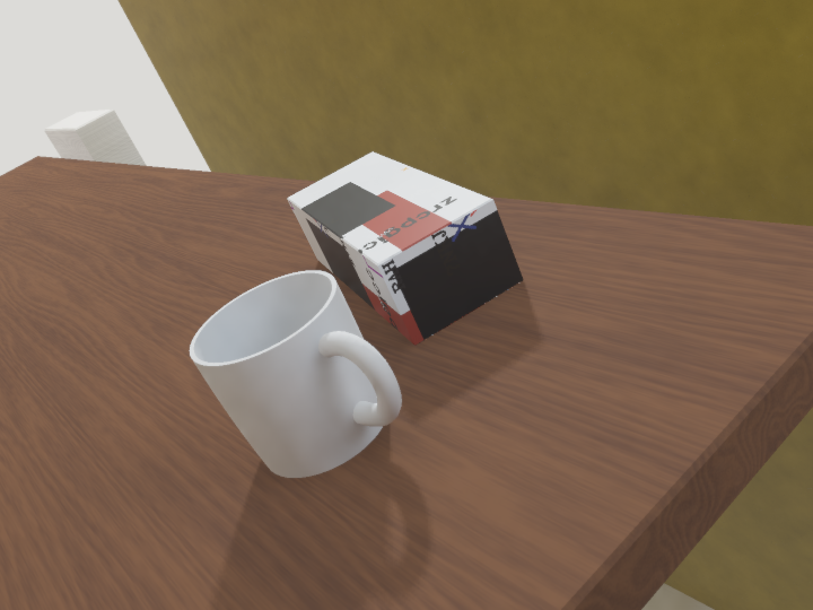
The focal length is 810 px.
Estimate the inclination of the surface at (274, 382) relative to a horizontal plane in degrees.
89°.
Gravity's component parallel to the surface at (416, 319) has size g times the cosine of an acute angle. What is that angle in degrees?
0°.
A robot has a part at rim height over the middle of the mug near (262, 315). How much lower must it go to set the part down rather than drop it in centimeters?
6.2 cm.
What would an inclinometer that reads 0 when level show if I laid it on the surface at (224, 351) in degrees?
89°.
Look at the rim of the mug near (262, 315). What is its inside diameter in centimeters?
6.6 cm.
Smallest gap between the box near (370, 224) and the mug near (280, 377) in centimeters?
3.0 cm.
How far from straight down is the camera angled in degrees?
64°.
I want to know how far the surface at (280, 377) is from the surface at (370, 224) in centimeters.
13.8 cm.
